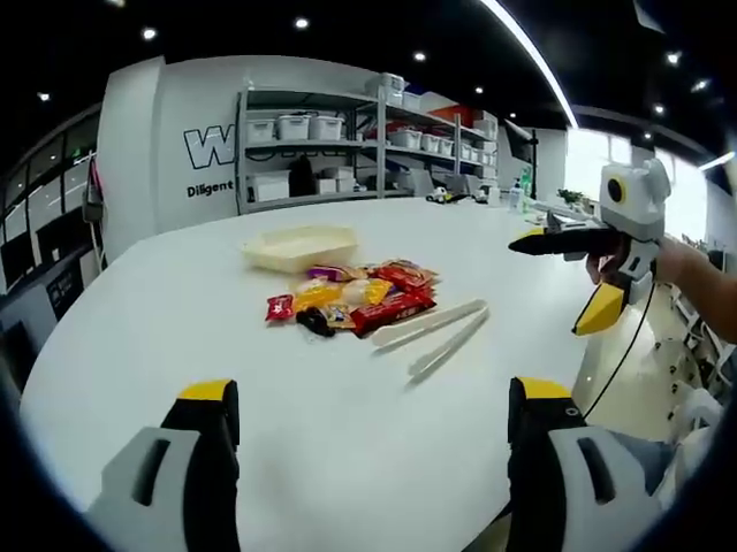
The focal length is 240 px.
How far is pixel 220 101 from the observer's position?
173.5cm

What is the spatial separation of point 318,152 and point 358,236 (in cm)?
256.7

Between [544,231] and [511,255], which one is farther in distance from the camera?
[511,255]

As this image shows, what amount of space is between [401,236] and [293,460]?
51.6 cm

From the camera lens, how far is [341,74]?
2.39 m

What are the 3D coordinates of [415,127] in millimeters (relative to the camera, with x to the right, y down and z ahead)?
(635, -2256, 3158)

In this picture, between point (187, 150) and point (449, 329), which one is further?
point (187, 150)

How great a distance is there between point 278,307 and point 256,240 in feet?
0.84

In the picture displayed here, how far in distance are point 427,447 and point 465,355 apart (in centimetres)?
9.6

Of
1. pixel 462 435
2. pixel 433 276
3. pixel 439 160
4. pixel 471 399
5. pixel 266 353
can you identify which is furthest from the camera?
pixel 439 160

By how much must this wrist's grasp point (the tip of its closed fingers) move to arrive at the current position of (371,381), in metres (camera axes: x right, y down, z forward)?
(0.001, 0.028, 0.045)

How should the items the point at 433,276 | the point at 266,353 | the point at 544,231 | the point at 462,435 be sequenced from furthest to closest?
the point at 433,276, the point at 544,231, the point at 266,353, the point at 462,435

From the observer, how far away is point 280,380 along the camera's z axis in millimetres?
165

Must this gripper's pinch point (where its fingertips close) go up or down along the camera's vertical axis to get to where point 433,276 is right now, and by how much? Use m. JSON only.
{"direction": "up", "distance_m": 0.049}

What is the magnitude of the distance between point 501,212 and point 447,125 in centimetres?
282.7

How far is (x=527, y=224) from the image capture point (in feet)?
2.76

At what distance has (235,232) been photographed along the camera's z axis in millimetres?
646

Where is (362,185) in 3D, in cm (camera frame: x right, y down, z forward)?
(-13.6, -110.4, 284.5)

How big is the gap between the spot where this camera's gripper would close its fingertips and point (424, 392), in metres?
0.06

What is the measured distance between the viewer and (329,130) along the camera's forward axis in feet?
6.83

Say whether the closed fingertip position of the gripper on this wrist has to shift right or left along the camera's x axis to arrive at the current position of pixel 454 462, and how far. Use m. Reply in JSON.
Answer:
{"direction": "right", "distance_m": 0.049}

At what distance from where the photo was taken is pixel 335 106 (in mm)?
2405

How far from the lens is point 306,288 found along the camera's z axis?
271mm

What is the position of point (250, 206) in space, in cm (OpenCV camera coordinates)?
(-109.7, -61.8, 191.4)

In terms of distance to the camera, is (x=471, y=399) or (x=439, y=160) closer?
(x=471, y=399)

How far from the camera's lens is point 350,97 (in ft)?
6.84

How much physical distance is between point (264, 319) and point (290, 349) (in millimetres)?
63
